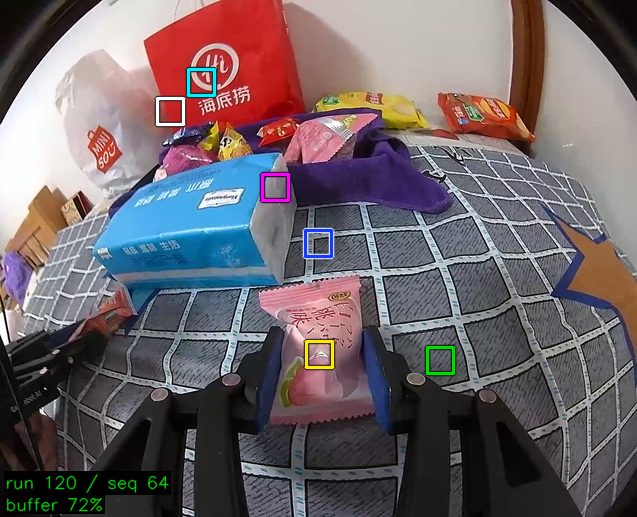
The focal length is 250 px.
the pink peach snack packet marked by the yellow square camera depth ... 99mm
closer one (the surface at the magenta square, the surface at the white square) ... the surface at the magenta square
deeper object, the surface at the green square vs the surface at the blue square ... the surface at the blue square
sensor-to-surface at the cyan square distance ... 269mm
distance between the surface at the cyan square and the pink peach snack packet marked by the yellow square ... 422mm
